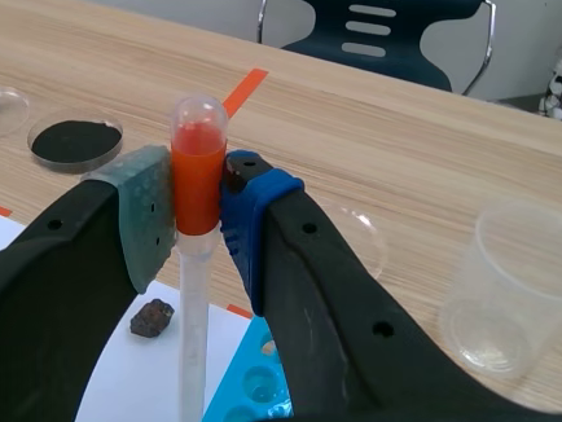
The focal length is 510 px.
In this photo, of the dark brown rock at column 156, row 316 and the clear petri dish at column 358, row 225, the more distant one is the clear petri dish.
